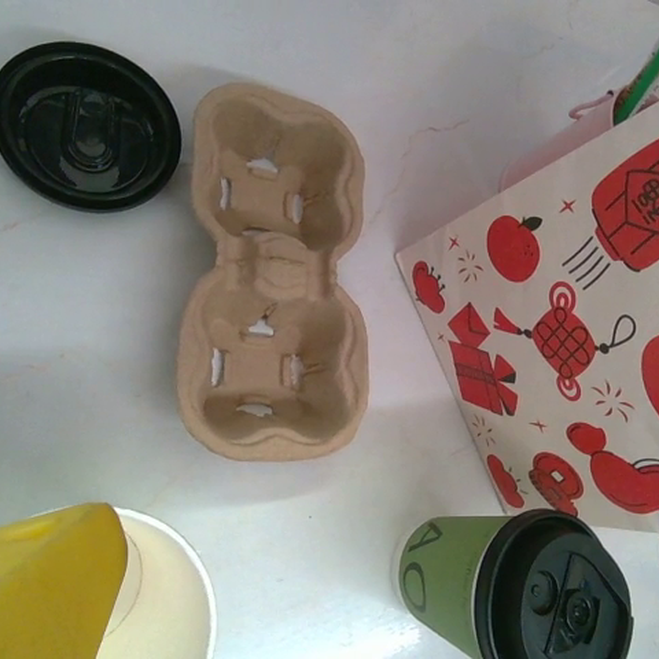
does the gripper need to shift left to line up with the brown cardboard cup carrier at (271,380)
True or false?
true

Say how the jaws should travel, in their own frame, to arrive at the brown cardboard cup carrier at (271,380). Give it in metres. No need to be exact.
left: 0.07; down: 0.10; forward: 0.21

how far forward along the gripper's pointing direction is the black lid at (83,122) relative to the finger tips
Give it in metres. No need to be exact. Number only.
0.24

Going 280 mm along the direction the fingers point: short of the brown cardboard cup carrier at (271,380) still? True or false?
false

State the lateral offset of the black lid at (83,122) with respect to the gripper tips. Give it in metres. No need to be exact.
left: 0.17

